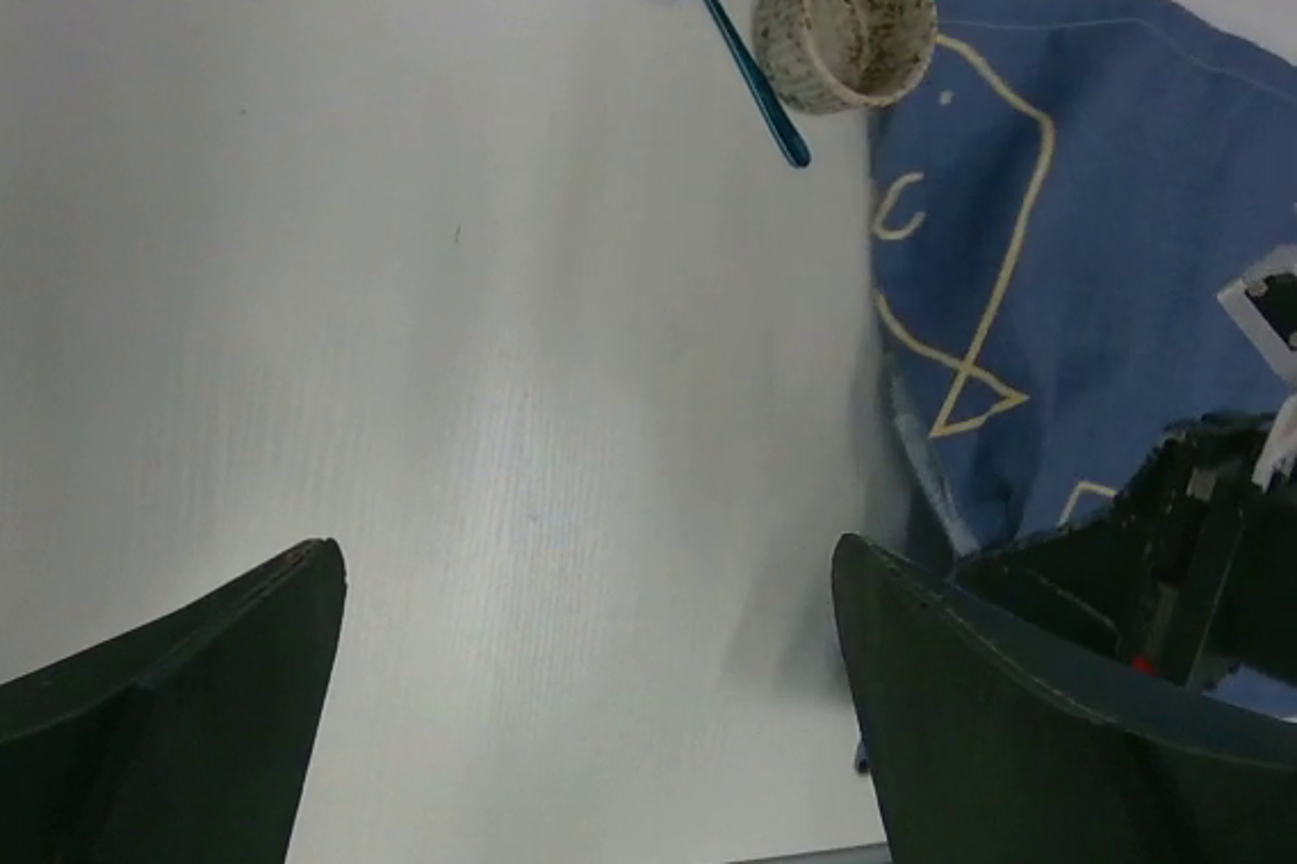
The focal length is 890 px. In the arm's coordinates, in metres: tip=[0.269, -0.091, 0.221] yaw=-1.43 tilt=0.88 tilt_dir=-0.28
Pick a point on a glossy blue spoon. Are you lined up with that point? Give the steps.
Glossy blue spoon: pixel (762, 92)
Going straight down, the gripper lands at: (351, 451)
Offset right in the picture ≈ 0.178 m
Offset up in the picture ≈ 0.149 m
Picture right, in the arm's axes = (cos(yaw), sin(yaw)) = (cos(-1.43), sin(-1.43)) = (0.140, -0.990)
Picture up, in the arm's axes = (-sin(yaw), cos(yaw)) = (0.990, 0.140)
Move = offset right * picture right + offset up * picture up = 0.178 * (0.140, -0.990) + 0.149 * (0.990, 0.140) = (0.172, -0.155) m
Goal = tip + move = (0.269, -0.091) + (0.172, -0.155) = (0.441, -0.246) m
Distance to move = sqrt(0.172^2 + (-0.155)^2) = 0.232 m
Lined up (within 0.02 m)? 0.232 >= 0.02, so no
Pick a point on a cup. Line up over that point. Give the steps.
Cup: pixel (849, 12)
Going straight down, the gripper lands at: (351, 451)
Offset right in the picture ≈ 0.220 m
Offset up in the picture ≈ 0.187 m
Picture right, in the arm's axes = (cos(yaw), sin(yaw)) = (cos(-1.43), sin(-1.43)) = (0.140, -0.990)
Picture up, in the arm's axes = (-sin(yaw), cos(yaw)) = (0.990, 0.140)
Move = offset right * picture right + offset up * picture up = 0.220 * (0.140, -0.990) + 0.187 * (0.990, 0.140) = (0.216, -0.192) m
Goal = tip + move = (0.269, -0.091) + (0.216, -0.192) = (0.485, -0.283) m
Distance to move = sqrt(0.216^2 + (-0.192)^2) = 0.289 m
Lined up before moving (within 0.02 m)? 0.289 >= 0.02, so no
